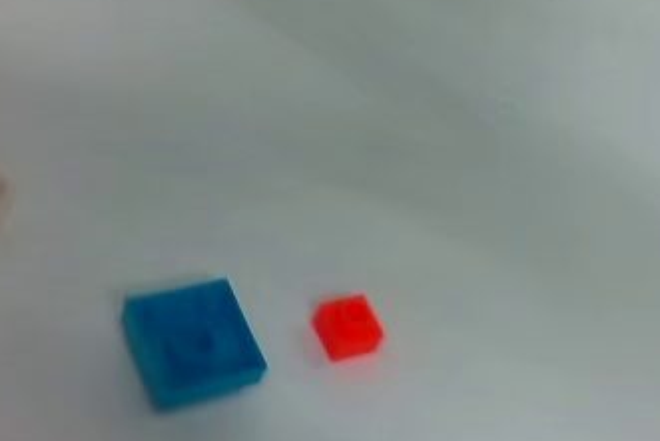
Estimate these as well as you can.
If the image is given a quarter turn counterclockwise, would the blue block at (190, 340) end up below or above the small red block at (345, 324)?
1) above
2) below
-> 2
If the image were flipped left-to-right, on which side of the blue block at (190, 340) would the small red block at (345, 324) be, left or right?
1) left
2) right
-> 1
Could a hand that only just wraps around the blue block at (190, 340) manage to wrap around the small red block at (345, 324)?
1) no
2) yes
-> 2
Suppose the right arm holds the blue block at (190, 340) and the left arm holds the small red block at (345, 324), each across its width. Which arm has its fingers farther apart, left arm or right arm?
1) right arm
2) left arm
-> 1
